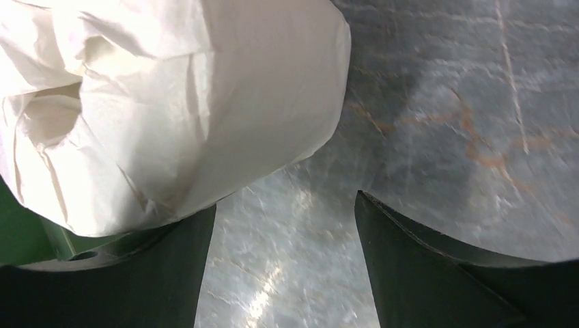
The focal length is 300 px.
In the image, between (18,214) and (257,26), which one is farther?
(18,214)

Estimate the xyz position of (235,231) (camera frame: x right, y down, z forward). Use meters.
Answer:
(-0.036, 0.047, 0.204)

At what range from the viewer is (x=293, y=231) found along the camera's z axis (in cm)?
18.2

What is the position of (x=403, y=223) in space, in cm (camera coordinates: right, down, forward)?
(3.9, 2.0, 10.0)

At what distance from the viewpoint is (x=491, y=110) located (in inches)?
4.93

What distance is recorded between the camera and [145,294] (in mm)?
77

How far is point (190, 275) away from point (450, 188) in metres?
0.121

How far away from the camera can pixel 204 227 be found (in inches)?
5.14

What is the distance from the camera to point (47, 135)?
0.089 meters

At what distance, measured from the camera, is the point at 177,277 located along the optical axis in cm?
9.9

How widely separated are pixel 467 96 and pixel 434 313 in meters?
0.097

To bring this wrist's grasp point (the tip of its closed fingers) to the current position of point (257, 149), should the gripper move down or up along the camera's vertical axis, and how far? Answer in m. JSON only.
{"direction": "up", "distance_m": 0.023}

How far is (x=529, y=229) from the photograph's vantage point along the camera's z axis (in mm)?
128

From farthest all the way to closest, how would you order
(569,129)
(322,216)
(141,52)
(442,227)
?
1. (322,216)
2. (442,227)
3. (569,129)
4. (141,52)

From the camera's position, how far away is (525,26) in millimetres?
115

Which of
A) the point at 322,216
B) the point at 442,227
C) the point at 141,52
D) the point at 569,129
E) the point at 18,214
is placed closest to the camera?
the point at 141,52

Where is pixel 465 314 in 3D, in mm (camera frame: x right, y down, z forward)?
(37, 31, 61)

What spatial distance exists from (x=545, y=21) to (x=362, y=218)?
0.105m

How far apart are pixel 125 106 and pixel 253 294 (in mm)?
172

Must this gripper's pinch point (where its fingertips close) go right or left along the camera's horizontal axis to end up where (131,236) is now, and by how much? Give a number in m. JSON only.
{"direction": "left", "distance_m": 0.046}

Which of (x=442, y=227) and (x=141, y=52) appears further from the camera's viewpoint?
(x=442, y=227)

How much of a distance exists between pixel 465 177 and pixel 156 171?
0.426 feet

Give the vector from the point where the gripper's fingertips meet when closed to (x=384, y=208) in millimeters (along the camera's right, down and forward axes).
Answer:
(40, 0, -32)

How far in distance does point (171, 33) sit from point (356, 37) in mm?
99

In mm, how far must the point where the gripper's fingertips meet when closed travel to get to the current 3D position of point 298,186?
27

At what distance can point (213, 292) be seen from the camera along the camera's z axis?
8.93 inches

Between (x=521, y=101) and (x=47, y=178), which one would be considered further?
(x=521, y=101)
